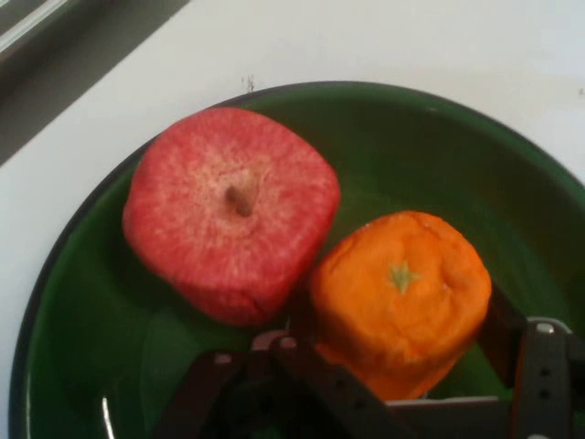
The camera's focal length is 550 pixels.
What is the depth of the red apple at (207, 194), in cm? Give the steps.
Real size ~ 6.6 cm
Edges: (146, 153), (309, 263)
Size in pixels = sqrt((309 - 146)**2 + (263 - 153)**2) = 197 px
Distance = focal length * real size / size in pixels = 550 * 6.6 / 197 = 18.4 cm
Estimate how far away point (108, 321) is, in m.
0.202
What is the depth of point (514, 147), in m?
0.228
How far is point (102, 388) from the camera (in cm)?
19.5
